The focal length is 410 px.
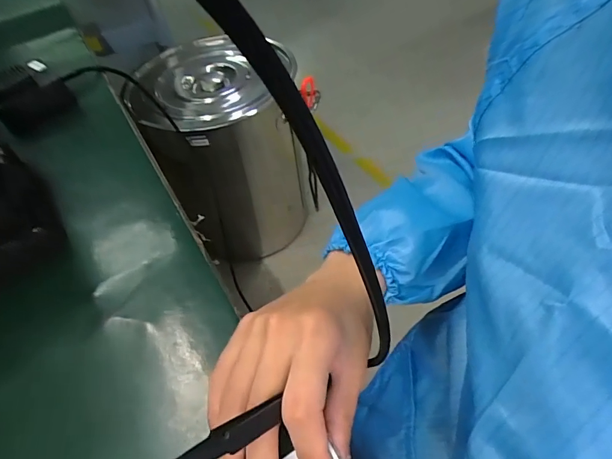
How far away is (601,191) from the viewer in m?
0.180

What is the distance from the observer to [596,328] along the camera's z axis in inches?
6.81

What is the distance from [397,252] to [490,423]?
12.0cm

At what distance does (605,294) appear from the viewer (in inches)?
6.76

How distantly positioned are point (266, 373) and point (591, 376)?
0.491ft

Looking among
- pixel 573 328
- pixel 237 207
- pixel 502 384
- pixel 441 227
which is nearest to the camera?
pixel 573 328

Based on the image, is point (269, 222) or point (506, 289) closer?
point (506, 289)

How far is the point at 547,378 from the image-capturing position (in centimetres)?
18.7

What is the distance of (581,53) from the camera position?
184 millimetres

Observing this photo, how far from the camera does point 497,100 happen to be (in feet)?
0.743

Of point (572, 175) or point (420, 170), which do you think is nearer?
point (572, 175)

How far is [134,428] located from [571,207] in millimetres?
269

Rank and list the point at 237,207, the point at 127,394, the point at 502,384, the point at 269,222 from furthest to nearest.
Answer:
the point at 269,222 > the point at 237,207 > the point at 127,394 > the point at 502,384

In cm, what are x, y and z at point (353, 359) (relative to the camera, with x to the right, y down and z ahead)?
(2.8, 7.6, 23.9)

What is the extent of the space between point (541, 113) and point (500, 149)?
0.026m

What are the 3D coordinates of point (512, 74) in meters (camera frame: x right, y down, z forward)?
(0.108, -0.081, 0.214)

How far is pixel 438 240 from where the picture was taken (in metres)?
0.297

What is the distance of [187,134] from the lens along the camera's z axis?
0.858 metres

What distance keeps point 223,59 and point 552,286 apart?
3.483ft

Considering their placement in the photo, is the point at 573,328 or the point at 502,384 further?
the point at 502,384

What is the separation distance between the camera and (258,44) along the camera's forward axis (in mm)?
1007

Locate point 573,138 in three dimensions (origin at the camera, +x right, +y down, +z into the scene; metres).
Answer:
(0.124, -0.042, 0.189)

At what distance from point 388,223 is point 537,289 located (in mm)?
123
